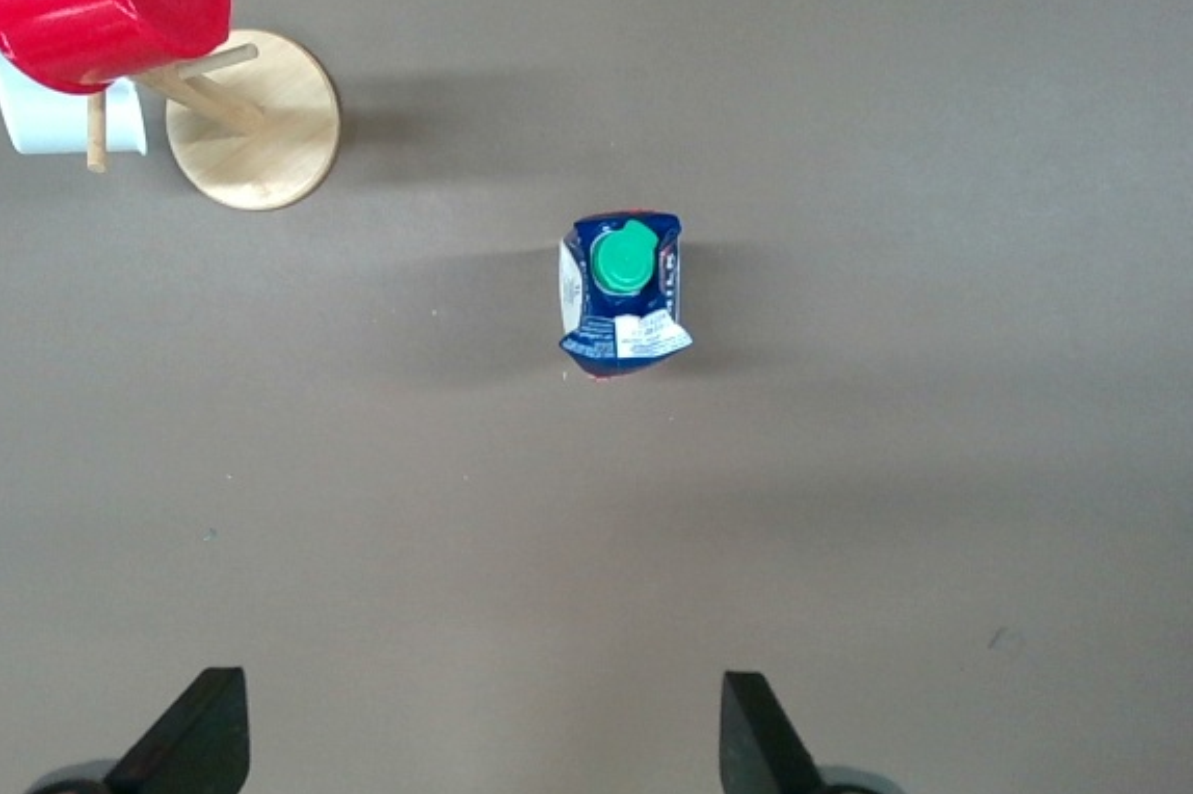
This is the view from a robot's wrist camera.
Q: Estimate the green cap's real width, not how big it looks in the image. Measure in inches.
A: 1.2
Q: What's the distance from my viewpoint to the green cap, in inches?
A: 15.8
